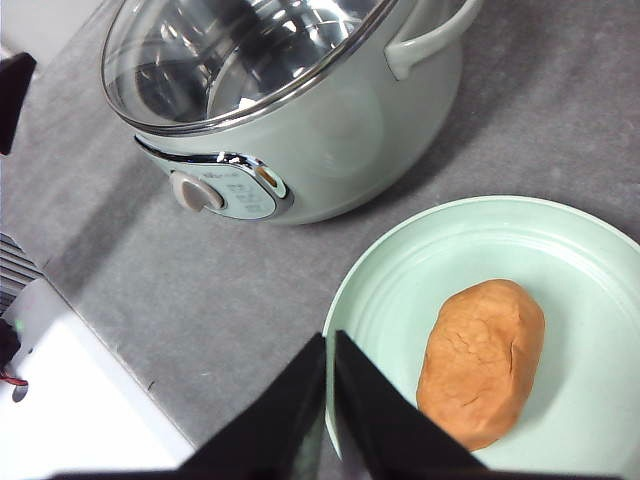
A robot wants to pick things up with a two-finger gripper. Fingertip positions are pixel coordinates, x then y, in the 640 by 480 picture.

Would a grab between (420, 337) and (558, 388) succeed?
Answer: Yes

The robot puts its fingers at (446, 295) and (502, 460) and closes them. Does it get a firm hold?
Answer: Yes

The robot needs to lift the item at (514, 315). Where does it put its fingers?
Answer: [[419, 340], [558, 383]]

